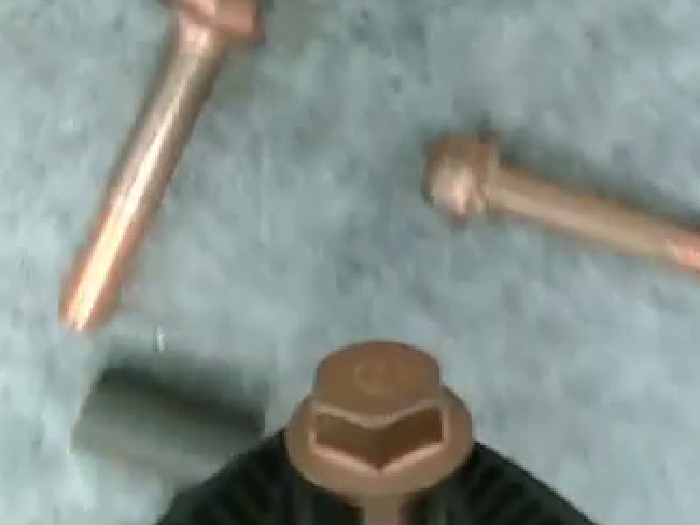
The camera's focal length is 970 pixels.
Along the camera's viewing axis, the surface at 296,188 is 0.19 m out.
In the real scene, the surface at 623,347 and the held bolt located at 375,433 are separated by 0.10 m, point to point.
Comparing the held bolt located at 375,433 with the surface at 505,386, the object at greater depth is the surface at 505,386.
